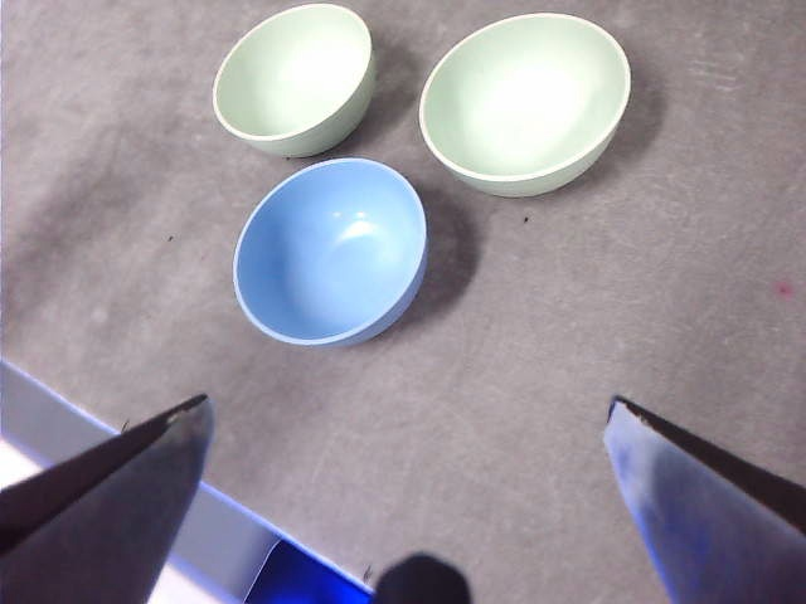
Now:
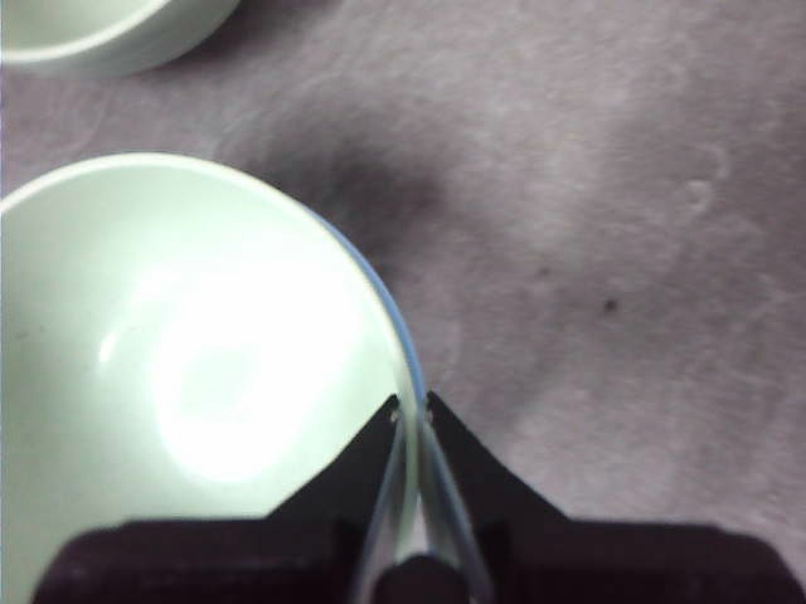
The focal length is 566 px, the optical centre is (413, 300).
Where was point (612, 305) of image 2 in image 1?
[526, 218]
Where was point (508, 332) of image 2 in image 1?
[478, 237]
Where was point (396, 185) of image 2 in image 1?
[424, 186]
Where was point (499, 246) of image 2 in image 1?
[472, 203]
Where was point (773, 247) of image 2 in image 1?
[597, 183]
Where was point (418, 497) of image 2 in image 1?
on the gripper
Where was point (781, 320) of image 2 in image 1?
[605, 211]
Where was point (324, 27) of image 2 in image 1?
[392, 133]
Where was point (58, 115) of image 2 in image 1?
[274, 183]
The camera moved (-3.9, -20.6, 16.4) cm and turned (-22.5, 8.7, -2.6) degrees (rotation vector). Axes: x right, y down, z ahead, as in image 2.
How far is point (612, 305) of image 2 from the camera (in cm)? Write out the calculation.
Same point in image 1: (526, 218)
Lens distortion: small
Without the rotation = (526, 218) rotated by (22.5, -8.7, 2.6) degrees = (457, -28)
Parallax in y = -28 − 305 = -333 px
Pixels from centre = -28 − 300 = -328 px
Depth = (focal length × move down − pixels from centre × move ahead) / parallax = (566 × (-20.6) − (-328) × 16.4) / (-333) = (-11659.6 − (-5379.2)) / (-333) = -6280.4 / (-333) = 18.9 cm
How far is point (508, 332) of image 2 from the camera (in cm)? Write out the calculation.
Same point in image 1: (478, 237)
Lens distortion: small
Without the rotation = (478, 237) rotated by (22.5, -8.7, 2.6) degrees = (402, -9)
Parallax in y = -9 − 332 = -341 px
Pixels from centre = -9 − 300 = -309 px
Depth = (focal length × move down − pixels from centre × move ahead) / parallax = (566 × (-20.6) − (-309) × 16.4) / (-341) = (-11659.6 − (-5067.6)) / (-341) = -6592 / (-341) = 19.3 cm
